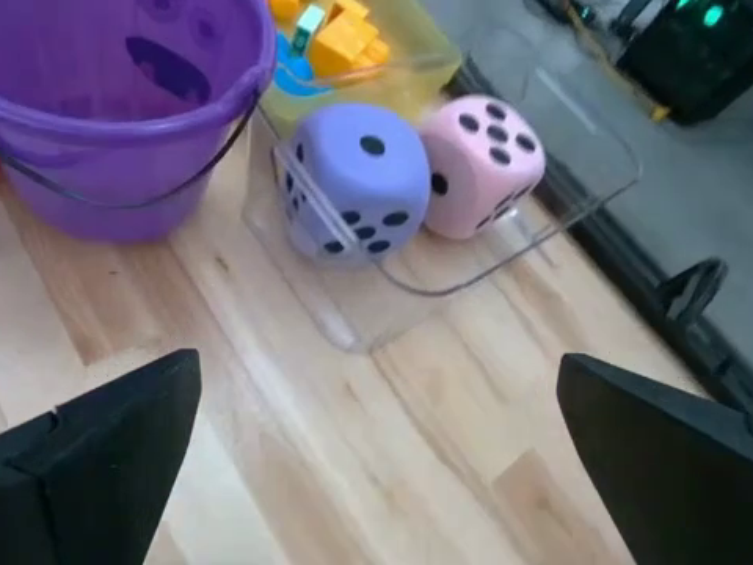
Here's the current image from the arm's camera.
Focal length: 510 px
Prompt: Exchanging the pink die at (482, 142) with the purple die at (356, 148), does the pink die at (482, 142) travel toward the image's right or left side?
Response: left

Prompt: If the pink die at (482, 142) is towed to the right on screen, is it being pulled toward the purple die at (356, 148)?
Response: no

